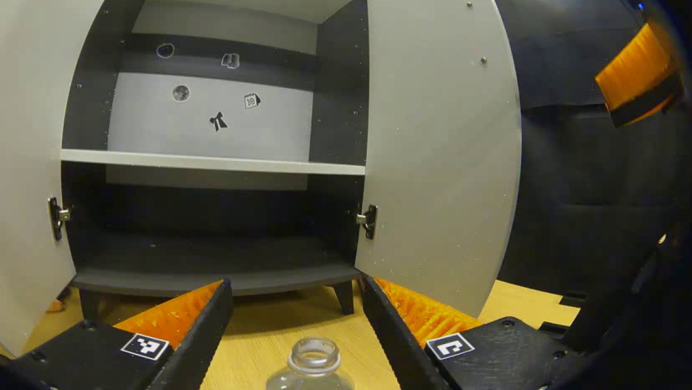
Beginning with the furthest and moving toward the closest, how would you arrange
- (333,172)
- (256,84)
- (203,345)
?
1. (256,84)
2. (333,172)
3. (203,345)

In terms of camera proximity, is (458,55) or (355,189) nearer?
(458,55)

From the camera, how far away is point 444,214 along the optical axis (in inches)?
12.26

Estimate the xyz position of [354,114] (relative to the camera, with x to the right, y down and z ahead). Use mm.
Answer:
(19, -167, 481)

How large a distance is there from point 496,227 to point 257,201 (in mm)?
506

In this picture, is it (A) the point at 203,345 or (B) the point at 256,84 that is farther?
(B) the point at 256,84

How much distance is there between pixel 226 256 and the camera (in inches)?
17.53

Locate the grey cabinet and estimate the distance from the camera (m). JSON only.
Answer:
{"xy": [217, 162], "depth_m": 0.299}

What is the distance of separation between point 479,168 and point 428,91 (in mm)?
134

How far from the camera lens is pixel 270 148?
2.020 ft

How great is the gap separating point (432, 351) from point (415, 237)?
0.924 ft

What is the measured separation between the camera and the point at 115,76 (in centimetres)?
35.3

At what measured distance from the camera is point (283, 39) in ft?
1.864

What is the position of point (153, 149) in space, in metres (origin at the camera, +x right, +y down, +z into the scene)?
(-0.408, -0.101, 0.467)

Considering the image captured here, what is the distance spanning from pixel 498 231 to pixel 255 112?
558mm

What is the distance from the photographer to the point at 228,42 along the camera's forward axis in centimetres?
49.6

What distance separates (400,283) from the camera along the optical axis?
36.9 cm

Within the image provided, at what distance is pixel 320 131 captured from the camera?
2.002 ft
